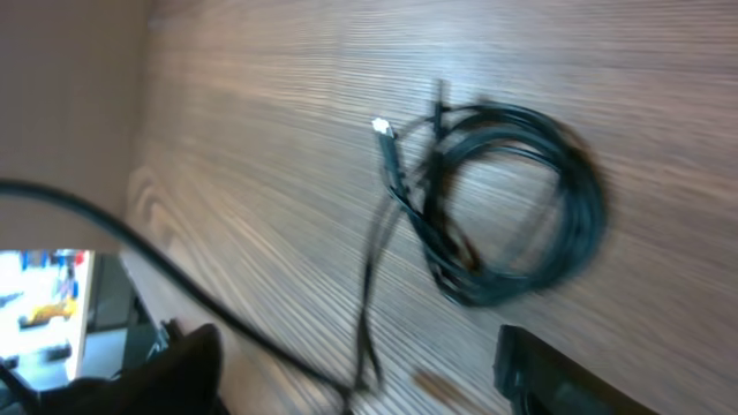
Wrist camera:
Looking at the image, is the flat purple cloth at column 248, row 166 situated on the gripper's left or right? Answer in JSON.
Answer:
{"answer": null}
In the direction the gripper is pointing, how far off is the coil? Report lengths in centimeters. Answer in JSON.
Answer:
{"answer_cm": 8.4}
